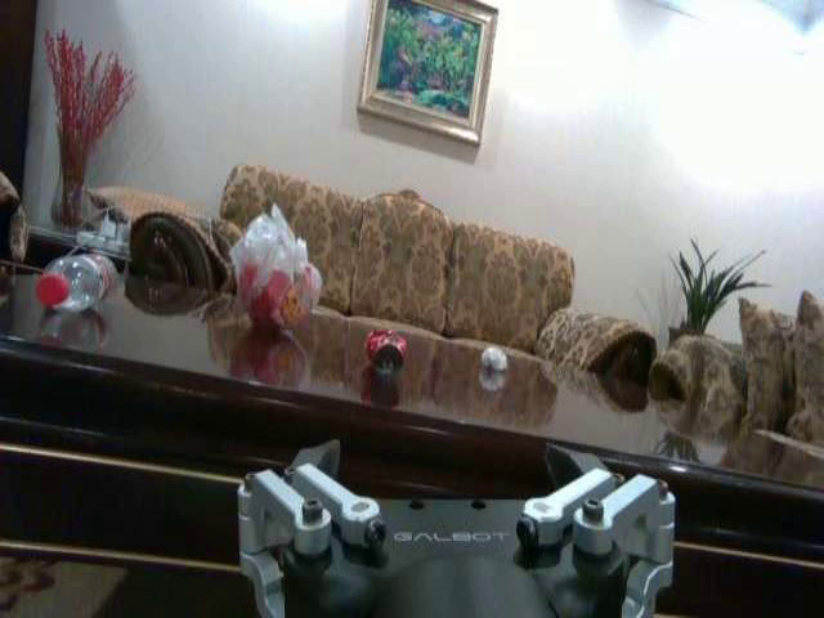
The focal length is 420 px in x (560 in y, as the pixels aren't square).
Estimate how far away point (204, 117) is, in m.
2.425
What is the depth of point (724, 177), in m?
2.864
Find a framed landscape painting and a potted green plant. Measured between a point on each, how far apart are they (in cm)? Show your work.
Framed landscape painting: at (426, 62), depth ≈ 256.7 cm
Potted green plant: at (704, 290), depth ≈ 261.3 cm
Difference in the image plane ≈ 203.7 cm
Depth difference = 261.3 - 256.7 = 4.6 cm
Total distance = sqrt(difference in the image plane^2 + depth difference^2) = sqrt(203.7^2 + 4.6^2) = 203.8 cm
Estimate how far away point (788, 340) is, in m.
1.514
